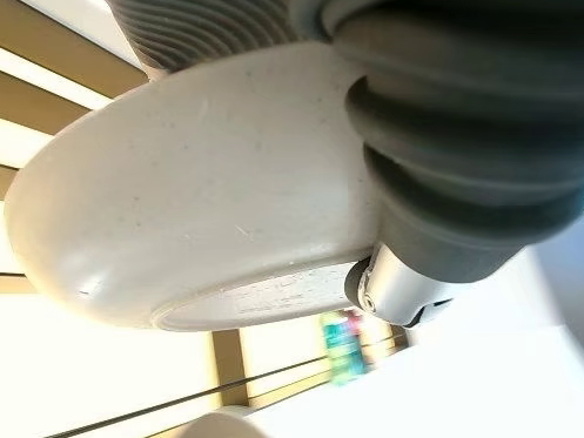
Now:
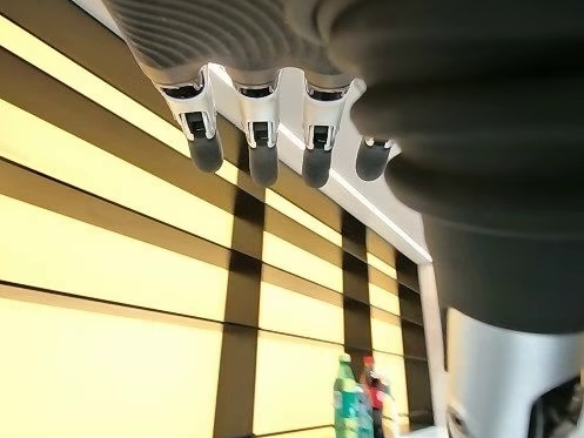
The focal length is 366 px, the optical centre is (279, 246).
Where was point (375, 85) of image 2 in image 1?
on the gripper
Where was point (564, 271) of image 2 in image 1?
on the gripper
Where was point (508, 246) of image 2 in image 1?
on the gripper
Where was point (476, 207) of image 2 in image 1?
on the gripper
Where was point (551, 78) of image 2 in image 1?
on the gripper
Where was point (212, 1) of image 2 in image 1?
on the gripper
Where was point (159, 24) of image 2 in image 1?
on the gripper
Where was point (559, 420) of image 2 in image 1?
on the gripper
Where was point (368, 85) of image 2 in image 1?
on the gripper
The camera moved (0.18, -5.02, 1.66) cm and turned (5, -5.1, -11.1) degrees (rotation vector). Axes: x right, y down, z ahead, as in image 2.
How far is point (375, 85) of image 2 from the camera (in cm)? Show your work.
In image 1: it moves with the camera, so can't triangulate
Depth ≈ 6.2 cm
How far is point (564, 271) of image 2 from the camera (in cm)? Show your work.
In image 1: it moves with the camera, so can't triangulate
Depth ≈ 6.5 cm
